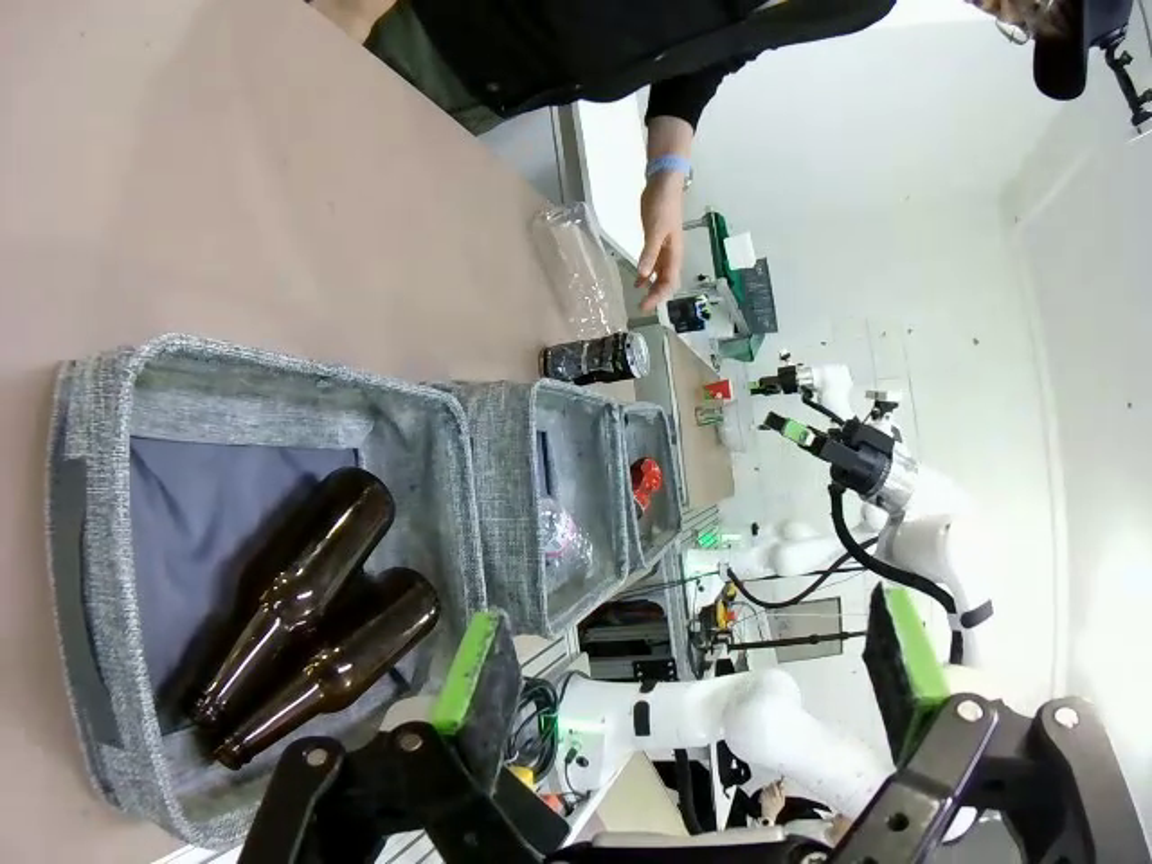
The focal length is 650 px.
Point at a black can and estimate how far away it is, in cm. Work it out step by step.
Position in the image: (609, 359)
Edge pixels: (540, 367), (647, 352)
Size in pixels = √((647 - 540)² + (367 - 352)²) = 108 px
Actual size ≈ 13.5 cm
Distance = focal length × actual size / size in pixels = 650 × 13.5 / 108 = 81.2 cm
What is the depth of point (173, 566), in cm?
30.0
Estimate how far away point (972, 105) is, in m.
2.158
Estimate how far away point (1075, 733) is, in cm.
7.7
